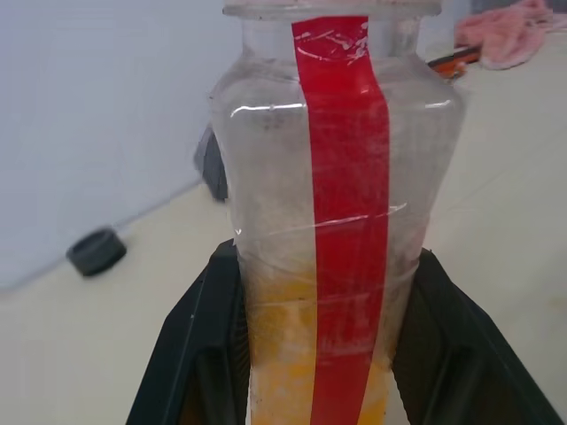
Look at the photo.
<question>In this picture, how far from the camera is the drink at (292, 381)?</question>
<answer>The camera is separated from the drink at (292, 381) by 7.4 centimetres.</answer>
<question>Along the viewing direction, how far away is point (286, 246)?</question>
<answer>The range from the camera to point (286, 246) is 6.3 centimetres.</answer>
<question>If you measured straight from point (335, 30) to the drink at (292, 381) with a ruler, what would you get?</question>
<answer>The actual distance between point (335, 30) and the drink at (292, 381) is close to 6.8 centimetres.</answer>
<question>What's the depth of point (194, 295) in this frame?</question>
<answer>Point (194, 295) has a depth from the camera of 6.5 centimetres.</answer>
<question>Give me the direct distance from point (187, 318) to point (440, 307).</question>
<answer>Point (187, 318) and point (440, 307) sit about 4.5 centimetres from each other.</answer>
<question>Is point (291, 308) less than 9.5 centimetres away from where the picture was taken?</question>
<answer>yes</answer>
